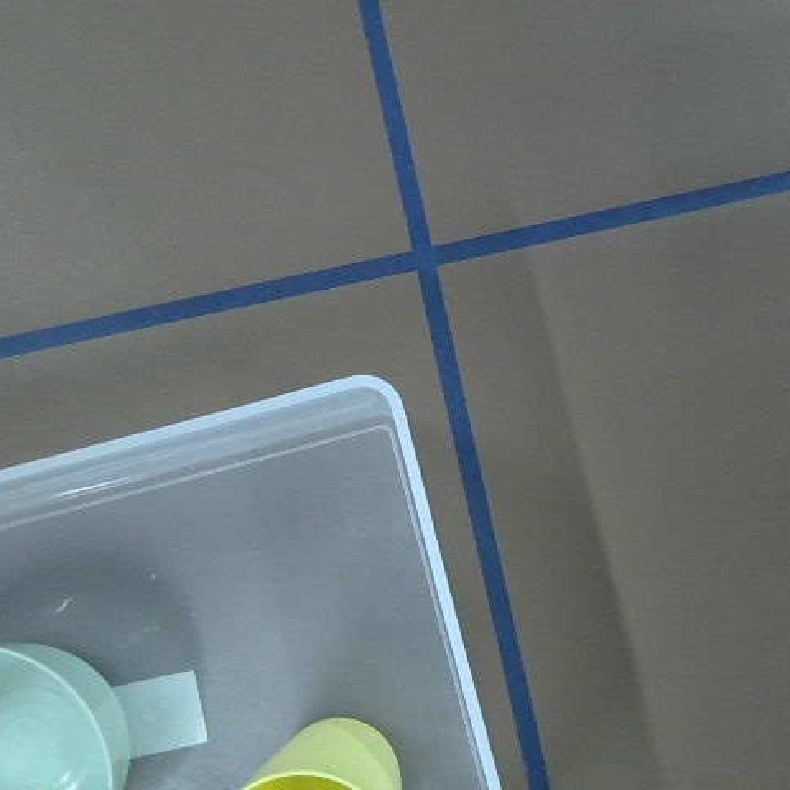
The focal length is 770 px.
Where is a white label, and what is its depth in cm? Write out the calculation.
Pixel: (163, 713)
Edge pixels: (129, 722), (202, 705)
Size in pixels = √((202 − 129)² + (722 − 705)²) = 75 px
Actual size ≈ 3.5 cm
Distance = focal length × actual size ÷ size in pixels = 770 × 3.5 ÷ 75 = 35.9 cm
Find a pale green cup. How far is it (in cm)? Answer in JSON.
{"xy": [33, 724], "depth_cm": 36.4}
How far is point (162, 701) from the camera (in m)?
0.36
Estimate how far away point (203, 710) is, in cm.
36.5
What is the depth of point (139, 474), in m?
0.37
